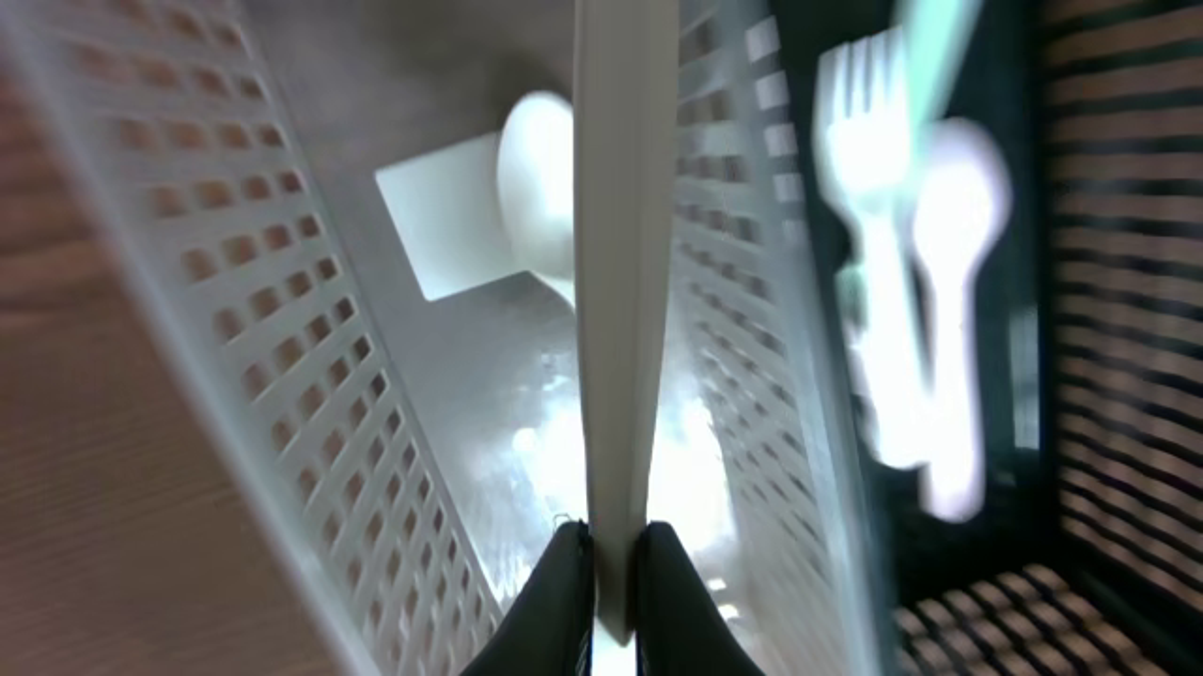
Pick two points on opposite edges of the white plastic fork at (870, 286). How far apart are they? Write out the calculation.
Real span ≈ 15.4 cm
Edges: (856, 42), (880, 460)
Apparent span = sqrt((880 - 856)^2 + (460 - 42)^2) = 419 px
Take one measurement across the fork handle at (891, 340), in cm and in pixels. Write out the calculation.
Real span ≈ 2.1 cm
Edges: (865, 344), (918, 337)
Apparent span = sqrt((918 - 865)^2 + (344 - 337)^2) = 53 px
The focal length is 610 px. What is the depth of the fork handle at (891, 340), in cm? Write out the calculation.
Depth = focal length * real span / apparent span = 610 * 2.1 / 53 = 24.2 cm
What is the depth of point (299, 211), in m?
0.178
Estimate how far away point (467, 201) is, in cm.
19.7
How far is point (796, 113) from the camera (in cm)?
19.5
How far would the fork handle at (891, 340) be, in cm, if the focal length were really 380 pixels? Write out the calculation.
Depth = focal length * real span / apparent span = 380 * 2.1 / 53 = 15.1 cm
